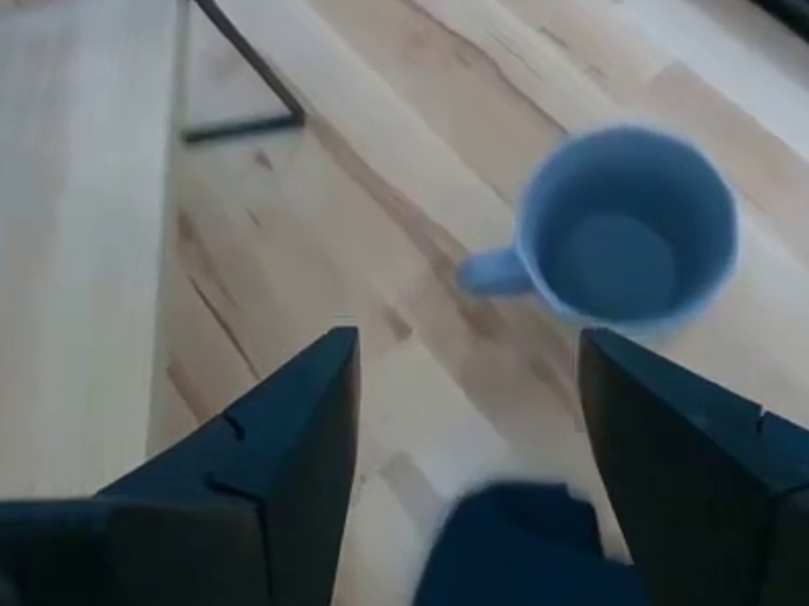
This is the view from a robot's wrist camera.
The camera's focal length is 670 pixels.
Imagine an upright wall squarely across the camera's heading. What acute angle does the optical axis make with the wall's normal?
71°.
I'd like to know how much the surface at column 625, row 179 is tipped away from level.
86°.
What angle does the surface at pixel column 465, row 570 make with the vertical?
70°.
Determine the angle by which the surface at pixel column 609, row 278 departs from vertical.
82°.
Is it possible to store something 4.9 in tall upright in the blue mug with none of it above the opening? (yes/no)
No.
